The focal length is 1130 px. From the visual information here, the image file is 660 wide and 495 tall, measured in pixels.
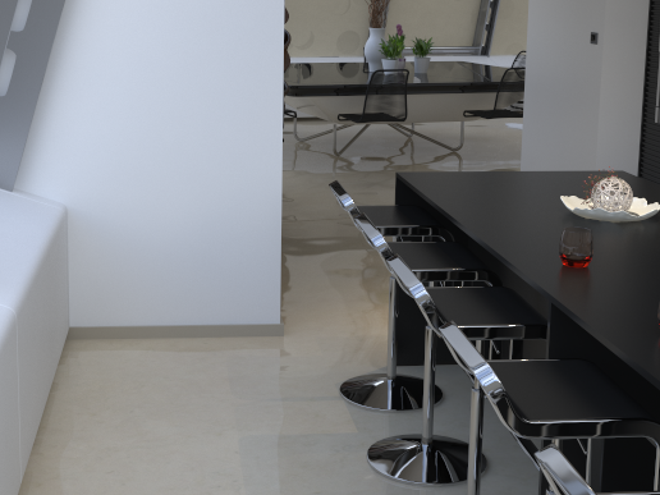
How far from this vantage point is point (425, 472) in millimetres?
3880

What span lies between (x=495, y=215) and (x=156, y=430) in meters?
1.48

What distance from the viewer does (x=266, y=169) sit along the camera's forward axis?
17.0ft

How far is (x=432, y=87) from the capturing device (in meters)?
10.2

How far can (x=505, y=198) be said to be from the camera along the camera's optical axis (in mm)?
4266

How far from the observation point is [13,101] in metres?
4.87

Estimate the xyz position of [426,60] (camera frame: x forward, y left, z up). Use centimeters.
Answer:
(1111, -95, 184)

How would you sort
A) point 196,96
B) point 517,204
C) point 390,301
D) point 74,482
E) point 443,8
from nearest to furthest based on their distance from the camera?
point 74,482
point 517,204
point 390,301
point 196,96
point 443,8

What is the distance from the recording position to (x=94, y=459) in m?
3.97

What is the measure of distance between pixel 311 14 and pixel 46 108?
876cm

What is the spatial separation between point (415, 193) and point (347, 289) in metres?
1.46

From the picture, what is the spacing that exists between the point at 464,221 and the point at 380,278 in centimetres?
261

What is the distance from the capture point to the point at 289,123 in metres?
13.1

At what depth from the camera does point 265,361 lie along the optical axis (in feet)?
16.5

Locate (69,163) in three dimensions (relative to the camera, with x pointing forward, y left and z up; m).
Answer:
(5.06, 1.17, 0.38)

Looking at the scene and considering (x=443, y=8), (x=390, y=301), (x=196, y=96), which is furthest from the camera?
(x=443, y=8)

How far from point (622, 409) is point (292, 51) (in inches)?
450

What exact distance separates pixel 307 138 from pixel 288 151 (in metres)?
0.67

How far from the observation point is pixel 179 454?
13.2ft

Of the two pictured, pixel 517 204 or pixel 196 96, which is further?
pixel 196 96

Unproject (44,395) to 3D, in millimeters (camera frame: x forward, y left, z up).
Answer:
(4247, 1068, -553)

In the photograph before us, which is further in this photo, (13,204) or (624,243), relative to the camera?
(13,204)

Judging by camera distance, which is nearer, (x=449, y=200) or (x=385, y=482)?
(x=385, y=482)
